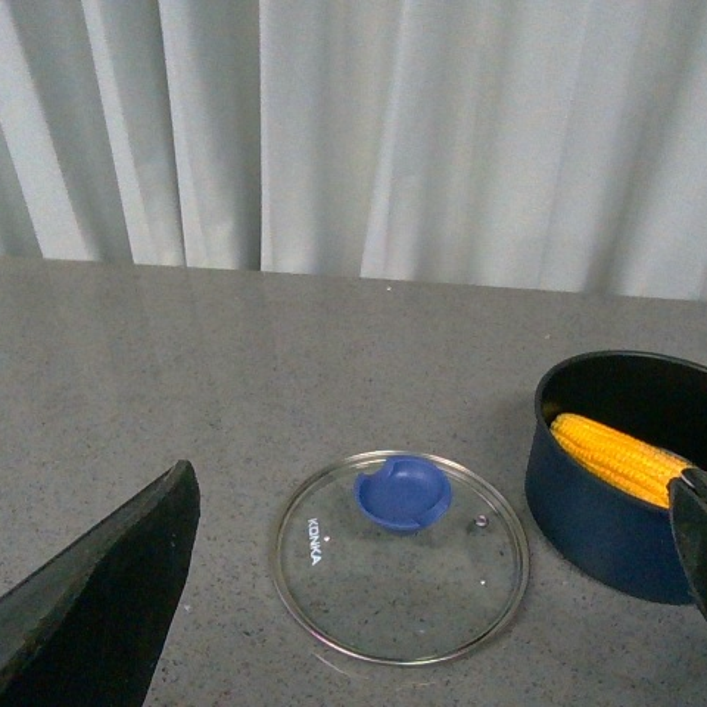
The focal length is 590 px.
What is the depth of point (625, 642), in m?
0.334
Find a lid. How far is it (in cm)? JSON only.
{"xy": [399, 556], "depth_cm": 38.2}
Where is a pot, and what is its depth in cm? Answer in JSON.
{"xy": [611, 508], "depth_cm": 33.1}
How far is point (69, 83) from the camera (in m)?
0.663
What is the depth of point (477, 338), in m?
0.630
